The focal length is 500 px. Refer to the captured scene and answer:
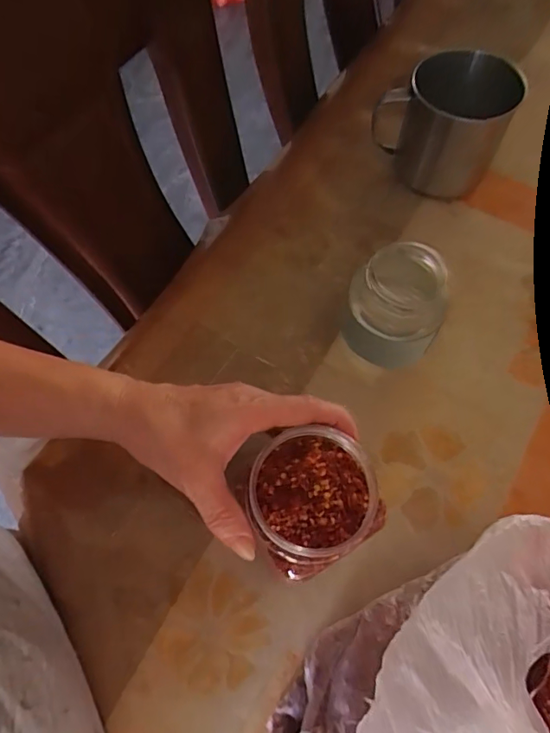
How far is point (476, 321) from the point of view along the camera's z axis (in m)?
0.45

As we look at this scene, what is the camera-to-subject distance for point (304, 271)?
48.5 cm

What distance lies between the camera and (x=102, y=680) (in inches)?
13.02

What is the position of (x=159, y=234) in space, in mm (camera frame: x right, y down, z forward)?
(-124, -142, 534)

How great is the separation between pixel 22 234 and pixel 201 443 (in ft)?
4.39

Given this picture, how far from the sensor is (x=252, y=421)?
0.29 m

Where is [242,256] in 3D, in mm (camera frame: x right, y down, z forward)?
(-32, -110, 495)

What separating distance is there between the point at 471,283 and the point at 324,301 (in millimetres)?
139

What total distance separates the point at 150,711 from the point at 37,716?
0.10 metres

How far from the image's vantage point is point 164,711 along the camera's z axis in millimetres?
325

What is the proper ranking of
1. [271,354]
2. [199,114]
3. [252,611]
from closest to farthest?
[252,611] → [271,354] → [199,114]

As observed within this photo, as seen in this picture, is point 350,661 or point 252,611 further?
point 252,611

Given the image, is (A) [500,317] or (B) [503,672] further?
(A) [500,317]

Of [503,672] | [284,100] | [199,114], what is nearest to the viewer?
[503,672]

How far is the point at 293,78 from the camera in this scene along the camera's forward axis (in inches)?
31.62

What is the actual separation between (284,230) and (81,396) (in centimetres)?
29.7

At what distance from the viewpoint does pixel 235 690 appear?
0.33m

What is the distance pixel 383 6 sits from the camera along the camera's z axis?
2.504ft

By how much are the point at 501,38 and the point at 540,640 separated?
789 mm

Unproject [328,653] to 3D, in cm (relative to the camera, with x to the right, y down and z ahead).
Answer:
(3.2, 17.5, 30.2)

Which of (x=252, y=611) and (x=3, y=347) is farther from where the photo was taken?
(x=252, y=611)

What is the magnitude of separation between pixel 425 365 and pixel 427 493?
10.9 cm

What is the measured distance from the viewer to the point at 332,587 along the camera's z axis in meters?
0.36
